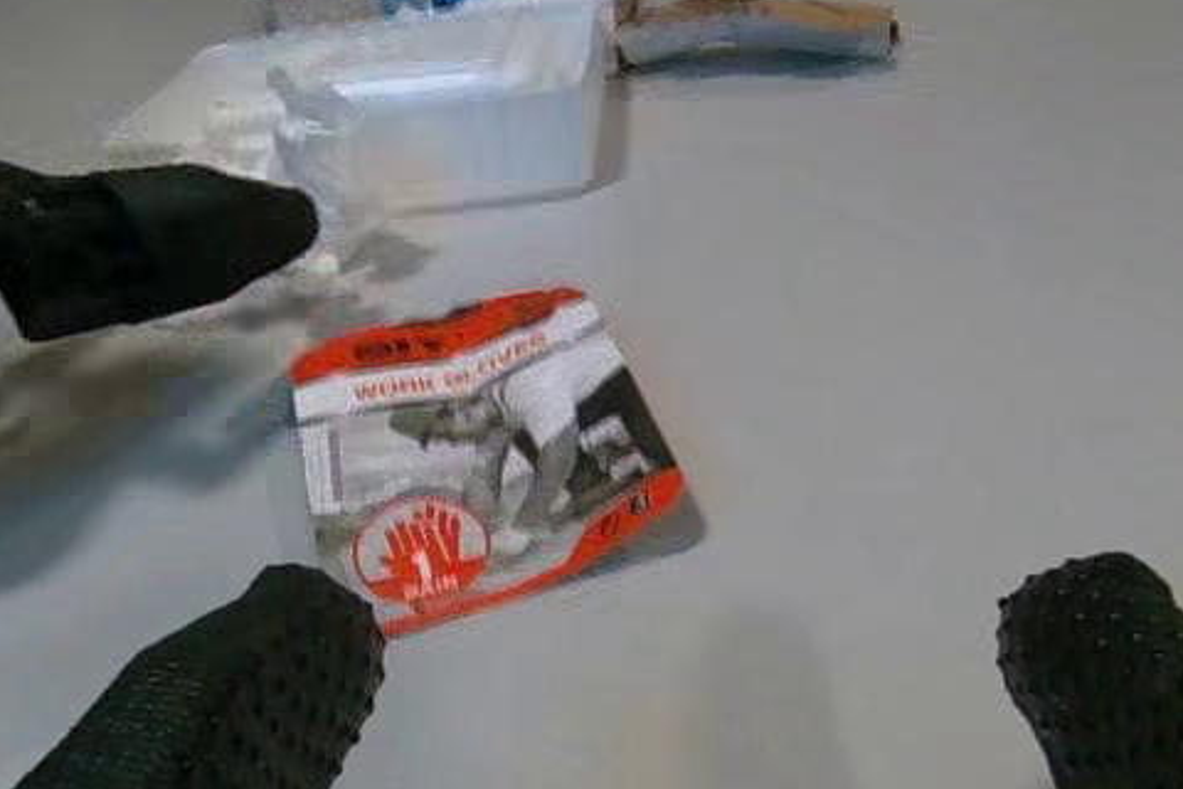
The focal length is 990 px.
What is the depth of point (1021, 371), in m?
0.21
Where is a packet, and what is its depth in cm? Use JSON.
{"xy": [486, 454], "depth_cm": 20.5}
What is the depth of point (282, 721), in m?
0.08
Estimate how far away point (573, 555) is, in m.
0.18
